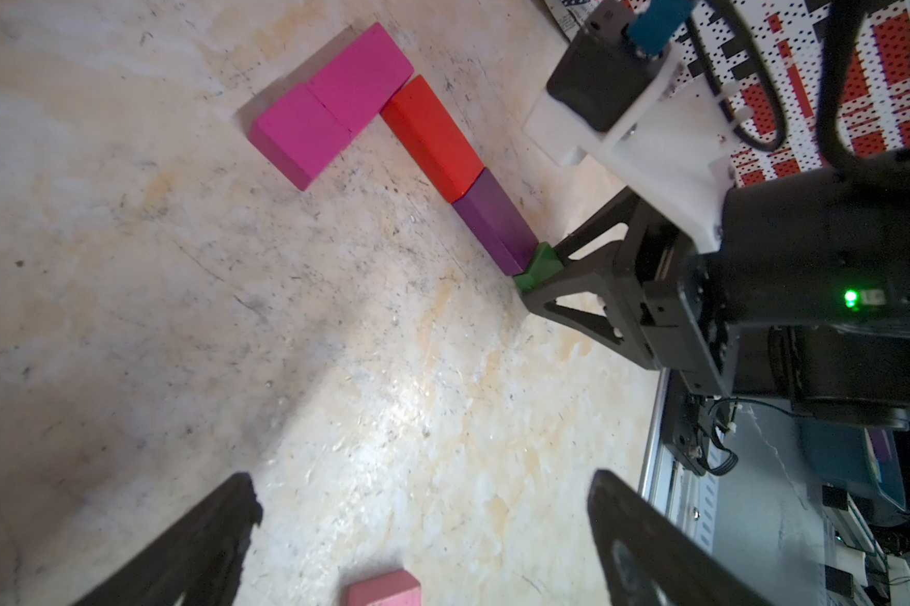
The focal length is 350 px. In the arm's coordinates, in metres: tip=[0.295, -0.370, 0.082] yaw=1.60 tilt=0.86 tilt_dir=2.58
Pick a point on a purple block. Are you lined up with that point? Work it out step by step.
Purple block: at (488, 211)
Going straight down, the gripper lands at: (333, 447)
Error right in the image ≈ 0.083 m
Error up in the image ≈ 0.117 m
Image right, in the arm's axes = (cos(yaw), sin(yaw)) = (cos(1.60), sin(1.60)) = (-0.029, 1.000)
Image up, in the arm's axes = (-sin(yaw), cos(yaw)) = (-1.000, -0.029)
Move = error right × image right + error up × image up = 0.083 × (-0.029, 1.000) + 0.117 × (-1.000, -0.029) = (-0.119, 0.080) m
New position = tip + move = (0.295, -0.370) + (-0.119, 0.080) = (0.176, -0.290) m
Distance to move = √((-0.119)² + 0.080²) = 0.143 m
Lined up (within 0.02 m)? 0.143 ≥ 0.02, so no
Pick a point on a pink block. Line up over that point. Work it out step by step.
Pink block: at (354, 86)
Going straight down, the gripper lands at: (333, 447)
Error right in the image ≈ -0.005 m (measured parallel to the ground, though from here the point appears right of the landing spot)
Error up in the image ≈ 0.152 m
Image right, in the arm's axes = (cos(yaw), sin(yaw)) = (cos(1.60), sin(1.60)) = (-0.029, 1.000)
Image up, in the arm's axes = (-sin(yaw), cos(yaw)) = (-1.000, -0.029)
Move = error right × image right + error up × image up = -0.005 × (-0.029, 1.000) + 0.152 × (-1.000, -0.029) = (-0.152, -0.009) m
New position = tip + move = (0.295, -0.370) + (-0.152, -0.009) = (0.143, -0.379) m
Distance to move = √((-0.152)² + (-0.009)²) = 0.152 m
Lined up before moving (within 0.02 m)? 0.152 ≥ 0.02, so no
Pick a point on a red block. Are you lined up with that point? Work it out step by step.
Red block: at (422, 125)
Going straight down, the gripper lands at: (333, 447)
Error right in the image ≈ 0.035 m
Error up in the image ≈ 0.150 m
Image right, in the arm's axes = (cos(yaw), sin(yaw)) = (cos(1.60), sin(1.60)) = (-0.029, 1.000)
Image up, in the arm's axes = (-sin(yaw), cos(yaw)) = (-1.000, -0.029)
Move = error right × image right + error up × image up = 0.035 × (-0.029, 1.000) + 0.150 × (-1.000, -0.029) = (-0.151, 0.031) m
New position = tip + move = (0.295, -0.370) + (-0.151, 0.031) = (0.144, -0.339) m
Distance to move = √((-0.151)² + 0.031²) = 0.154 m
Lined up (within 0.02 m)? 0.154 ≥ 0.02, so no
